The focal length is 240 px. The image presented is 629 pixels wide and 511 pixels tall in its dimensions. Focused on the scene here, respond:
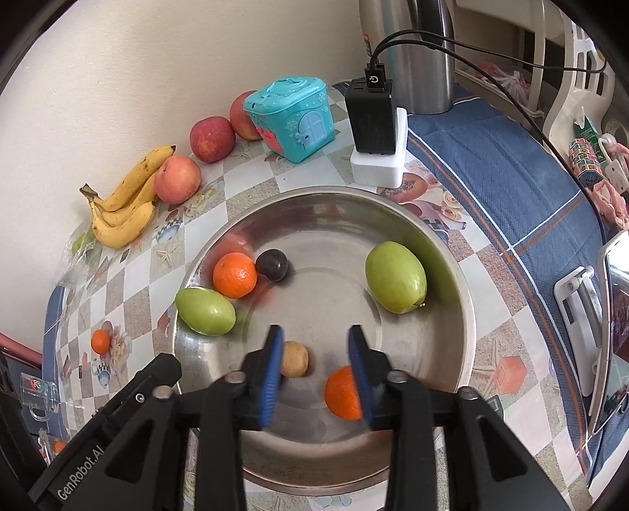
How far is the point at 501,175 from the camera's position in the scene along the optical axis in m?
0.19

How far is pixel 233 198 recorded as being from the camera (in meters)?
0.27

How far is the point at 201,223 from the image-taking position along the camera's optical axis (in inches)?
10.73

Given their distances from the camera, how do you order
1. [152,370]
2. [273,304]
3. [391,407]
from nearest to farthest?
[391,407]
[152,370]
[273,304]

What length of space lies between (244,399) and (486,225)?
0.22 m

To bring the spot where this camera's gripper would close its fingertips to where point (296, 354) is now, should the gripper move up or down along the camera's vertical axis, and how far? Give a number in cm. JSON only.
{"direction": "down", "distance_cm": 2.1}

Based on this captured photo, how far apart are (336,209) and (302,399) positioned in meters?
0.15

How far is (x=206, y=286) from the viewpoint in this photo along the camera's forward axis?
8.19 inches

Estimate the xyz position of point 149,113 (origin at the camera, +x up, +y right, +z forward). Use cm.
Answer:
(27.5, -28.6, 28.1)

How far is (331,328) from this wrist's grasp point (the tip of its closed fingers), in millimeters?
54

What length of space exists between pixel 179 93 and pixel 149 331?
37.5 cm

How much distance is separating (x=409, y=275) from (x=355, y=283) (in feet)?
0.18

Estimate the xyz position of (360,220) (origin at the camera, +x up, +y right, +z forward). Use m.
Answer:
(0.041, 0.039, 0.193)

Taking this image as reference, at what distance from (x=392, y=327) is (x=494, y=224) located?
13.7 centimetres

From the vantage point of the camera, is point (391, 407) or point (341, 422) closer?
point (391, 407)

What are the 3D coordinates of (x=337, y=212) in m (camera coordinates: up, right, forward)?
(0.049, 0.020, 0.199)

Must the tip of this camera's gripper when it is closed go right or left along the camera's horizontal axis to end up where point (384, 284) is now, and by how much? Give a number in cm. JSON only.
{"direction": "right", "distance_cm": 4.5}

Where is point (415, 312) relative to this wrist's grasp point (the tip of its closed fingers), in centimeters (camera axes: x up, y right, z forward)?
(0.6, 7.3, 3.4)

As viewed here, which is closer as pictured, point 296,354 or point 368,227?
point 296,354

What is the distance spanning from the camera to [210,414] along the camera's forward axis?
0.06 m

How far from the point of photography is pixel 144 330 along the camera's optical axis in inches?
9.24

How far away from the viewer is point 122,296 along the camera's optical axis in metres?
0.27

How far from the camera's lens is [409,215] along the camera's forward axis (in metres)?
0.16

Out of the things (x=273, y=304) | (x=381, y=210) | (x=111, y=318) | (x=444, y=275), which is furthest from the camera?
(x=111, y=318)

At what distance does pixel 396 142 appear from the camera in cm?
18.3

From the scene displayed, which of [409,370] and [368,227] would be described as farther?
[368,227]

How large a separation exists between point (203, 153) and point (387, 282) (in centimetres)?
31.8
